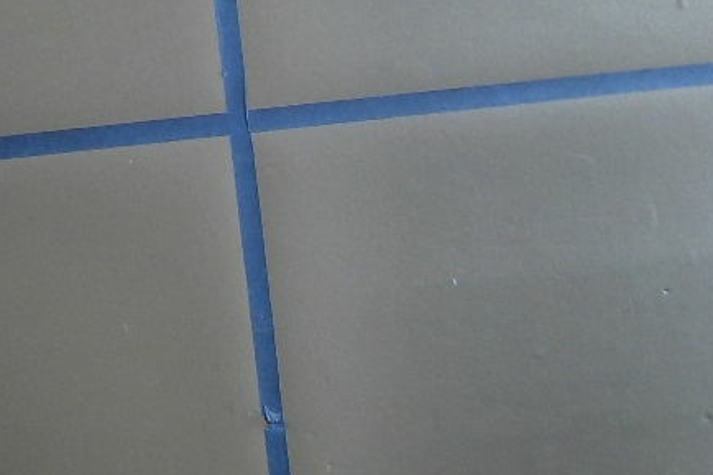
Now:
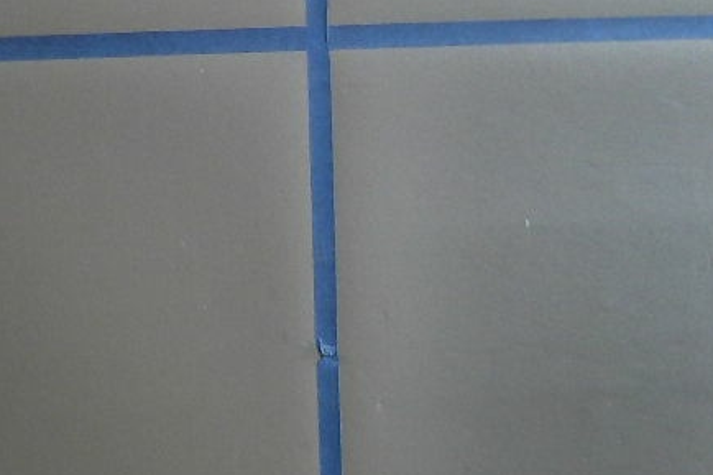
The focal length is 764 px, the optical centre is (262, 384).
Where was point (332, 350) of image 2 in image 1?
[278, 417]
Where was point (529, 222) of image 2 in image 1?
[457, 281]
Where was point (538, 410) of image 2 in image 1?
[481, 458]
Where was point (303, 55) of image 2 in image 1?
[226, 139]
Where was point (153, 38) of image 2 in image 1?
[82, 135]
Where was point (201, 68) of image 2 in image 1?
[130, 159]
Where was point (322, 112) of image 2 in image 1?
[249, 192]
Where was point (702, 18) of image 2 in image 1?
[604, 76]
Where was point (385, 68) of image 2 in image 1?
[306, 146]
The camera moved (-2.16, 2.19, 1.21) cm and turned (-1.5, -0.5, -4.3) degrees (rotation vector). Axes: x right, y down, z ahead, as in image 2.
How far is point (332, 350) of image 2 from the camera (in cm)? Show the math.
In image 1: (278, 417)
Lens distortion: small
Corrected for the turn = (278, 417) rotated by (1.5, 0.5, 4.3) degrees = (283, 398)
Shift in x = 283 − 332 = -49 px
Pixels from centre = 283 − 262 = 21 px
Depth = (focal length × move right − pixels from centre × move ahead) ÷ shift = (764 × (-2.16) − 21 × 1.21) ÷ (-49) = (-1650.24 − 25.41) ÷ (-49) = -1675.65 ÷ (-49) = 34.2 cm
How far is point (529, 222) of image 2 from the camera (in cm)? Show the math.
In image 1: (457, 281)
Lens distortion: small
Corrected for the turn = (457, 281) rotated by (1.5, 0.5, 4.3) degrees = (473, 276)
Shift in x = 473 − 529 = -56 px
Pixels from centre = 473 − 262 = 211 px
Depth = (focal length × move right − pixels from centre × move ahead) ÷ shift = (764 × (-2.16) − 211 × 1.21) ÷ (-56) = (-1650.24 − 255.31) ÷ (-56) = -1905.55 ÷ (-56) = 34.0 cm
